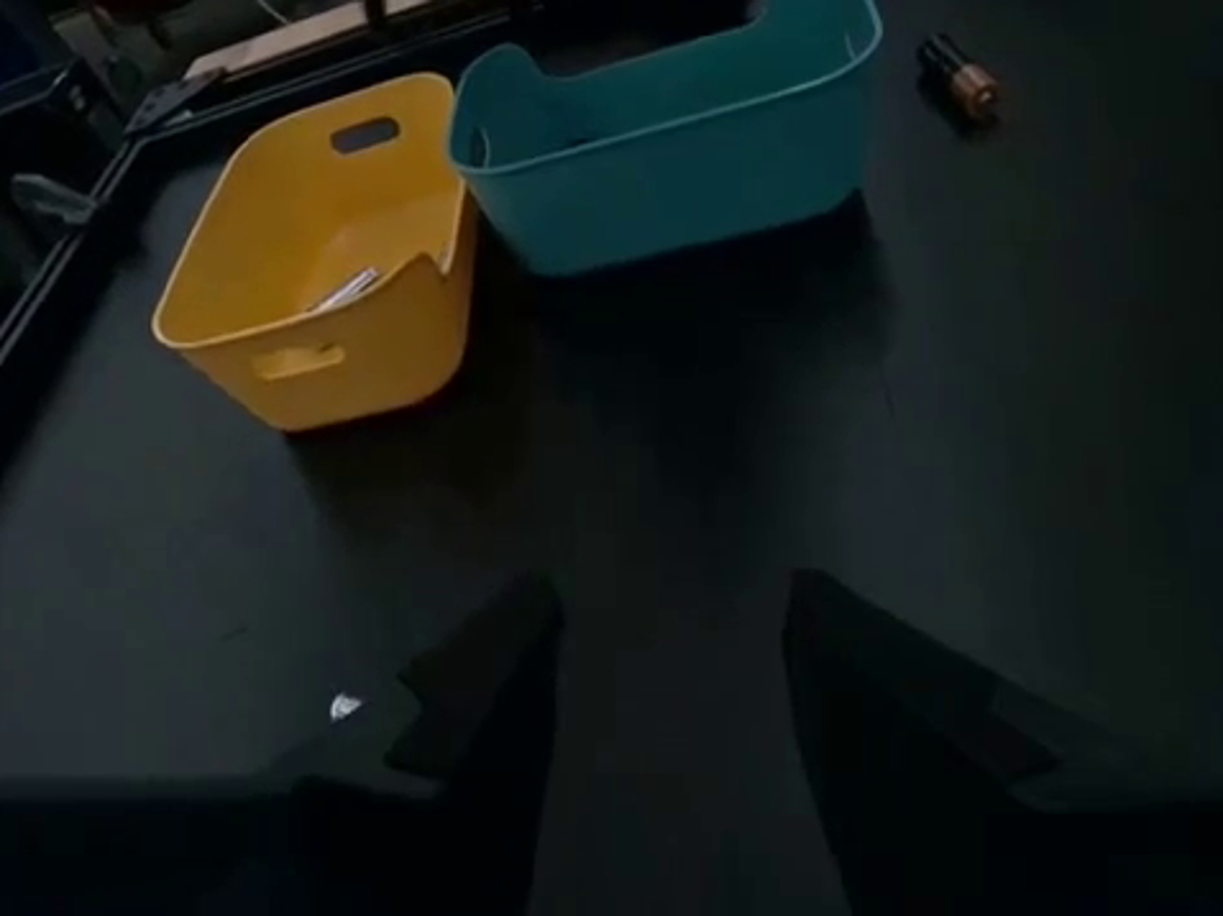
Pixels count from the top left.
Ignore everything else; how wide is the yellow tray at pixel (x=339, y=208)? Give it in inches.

4.6 in

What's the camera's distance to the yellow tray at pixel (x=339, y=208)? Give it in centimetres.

39.2 cm

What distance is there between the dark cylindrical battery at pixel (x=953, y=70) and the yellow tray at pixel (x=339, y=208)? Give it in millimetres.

272 mm

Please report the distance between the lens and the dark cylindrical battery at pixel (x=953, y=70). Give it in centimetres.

32.3 cm

